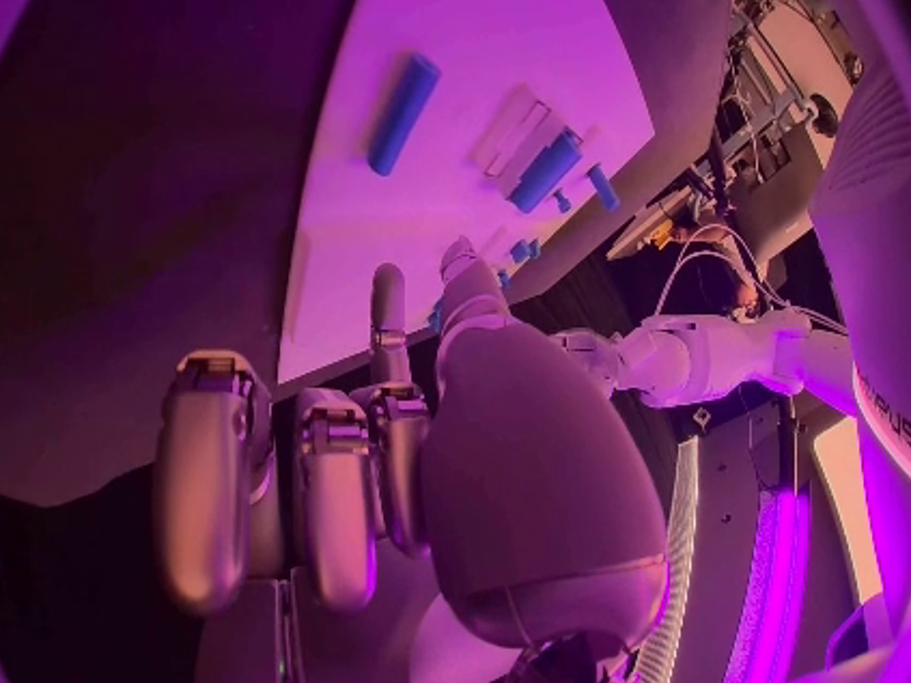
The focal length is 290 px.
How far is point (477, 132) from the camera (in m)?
0.156
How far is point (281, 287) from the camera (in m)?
0.185
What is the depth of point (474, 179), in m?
0.198
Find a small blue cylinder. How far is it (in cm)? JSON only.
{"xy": [418, 80], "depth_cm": 9.6}
